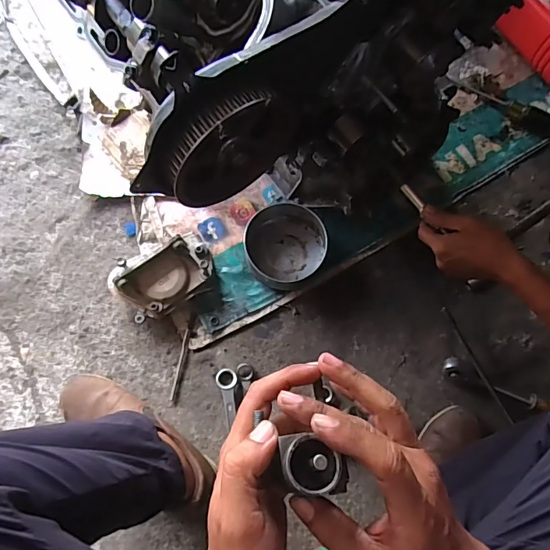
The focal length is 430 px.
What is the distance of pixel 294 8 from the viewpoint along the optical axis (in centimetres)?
36.1

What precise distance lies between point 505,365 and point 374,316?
0.24 metres

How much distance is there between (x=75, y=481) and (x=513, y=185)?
0.84 metres

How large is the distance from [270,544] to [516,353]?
65.7 cm

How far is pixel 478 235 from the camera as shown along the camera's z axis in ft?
1.69

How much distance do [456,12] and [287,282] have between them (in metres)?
0.46

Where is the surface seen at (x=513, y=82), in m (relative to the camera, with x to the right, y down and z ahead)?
(0.479, -0.385, 0.870)

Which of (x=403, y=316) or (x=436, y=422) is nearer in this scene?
(x=436, y=422)

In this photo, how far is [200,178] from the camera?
1.213ft

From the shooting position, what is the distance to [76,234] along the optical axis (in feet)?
2.62

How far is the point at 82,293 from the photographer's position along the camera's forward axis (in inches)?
30.34

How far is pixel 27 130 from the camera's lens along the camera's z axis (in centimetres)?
84.9

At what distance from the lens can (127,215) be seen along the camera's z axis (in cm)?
81.1

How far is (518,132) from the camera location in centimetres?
84.4

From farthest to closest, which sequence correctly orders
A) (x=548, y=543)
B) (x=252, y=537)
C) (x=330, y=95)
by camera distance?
1. (x=330, y=95)
2. (x=548, y=543)
3. (x=252, y=537)

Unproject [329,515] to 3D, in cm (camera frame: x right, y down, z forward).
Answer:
(3.3, 14.7, 26.5)

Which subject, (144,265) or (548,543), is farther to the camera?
(144,265)

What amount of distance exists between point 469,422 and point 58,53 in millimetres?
1018

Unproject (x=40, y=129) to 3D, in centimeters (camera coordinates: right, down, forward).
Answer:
(-45.9, -28.5, 85.1)

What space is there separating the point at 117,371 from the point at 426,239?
0.54m

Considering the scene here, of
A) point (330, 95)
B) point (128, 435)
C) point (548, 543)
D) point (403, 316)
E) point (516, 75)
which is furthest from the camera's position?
point (516, 75)

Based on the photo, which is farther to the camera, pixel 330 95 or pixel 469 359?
pixel 469 359

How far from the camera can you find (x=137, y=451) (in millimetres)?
542
